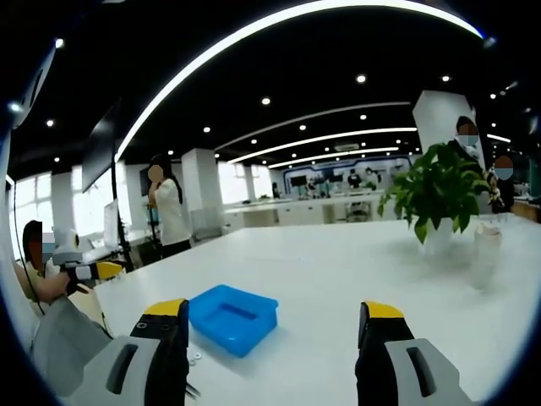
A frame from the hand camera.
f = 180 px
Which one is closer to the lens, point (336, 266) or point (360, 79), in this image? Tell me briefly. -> Point (336, 266).
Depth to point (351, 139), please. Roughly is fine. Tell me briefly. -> It's 14 feet away.
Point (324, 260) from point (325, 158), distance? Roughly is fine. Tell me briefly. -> The distance is about 16 feet.
